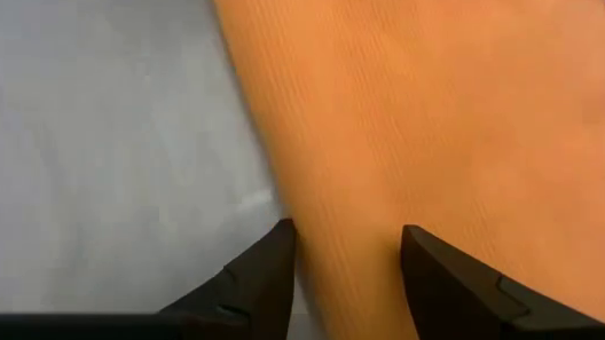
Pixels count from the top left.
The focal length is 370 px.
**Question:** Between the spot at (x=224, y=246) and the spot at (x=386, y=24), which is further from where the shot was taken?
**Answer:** The spot at (x=386, y=24)

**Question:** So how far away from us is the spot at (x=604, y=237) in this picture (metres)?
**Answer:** 0.127 m

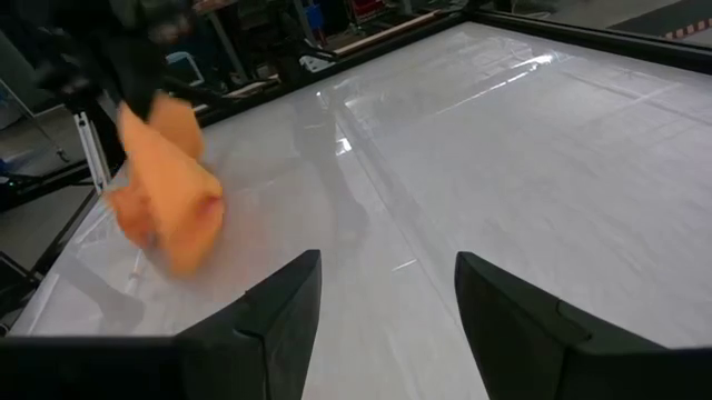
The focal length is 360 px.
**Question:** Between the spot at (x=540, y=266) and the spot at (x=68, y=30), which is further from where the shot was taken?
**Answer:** The spot at (x=68, y=30)

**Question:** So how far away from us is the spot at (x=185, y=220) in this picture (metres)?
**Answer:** 0.320 m

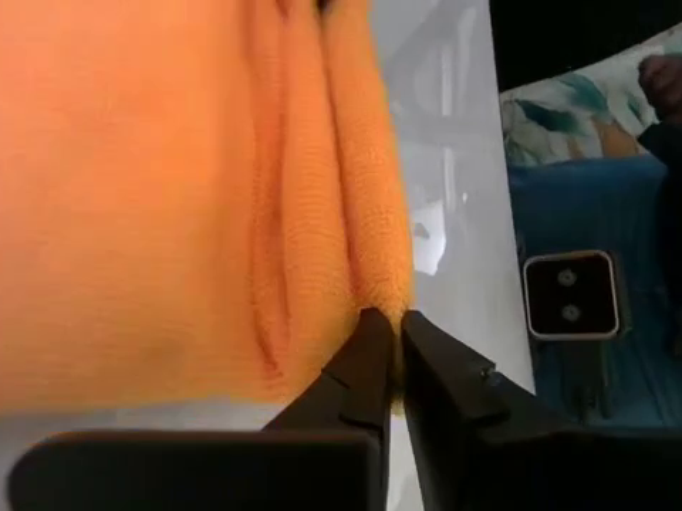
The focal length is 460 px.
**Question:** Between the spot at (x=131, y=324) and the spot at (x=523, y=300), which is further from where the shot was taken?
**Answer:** The spot at (x=523, y=300)

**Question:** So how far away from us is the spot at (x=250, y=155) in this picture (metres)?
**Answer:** 0.139 m

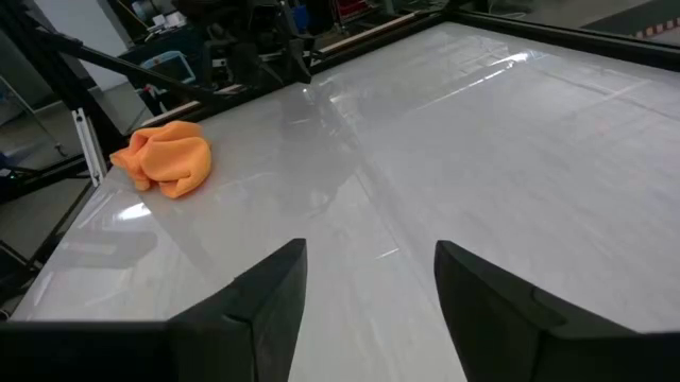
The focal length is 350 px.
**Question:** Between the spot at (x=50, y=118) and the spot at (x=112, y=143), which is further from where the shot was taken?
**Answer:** The spot at (x=50, y=118)

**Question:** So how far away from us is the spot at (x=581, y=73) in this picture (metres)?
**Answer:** 0.398 m

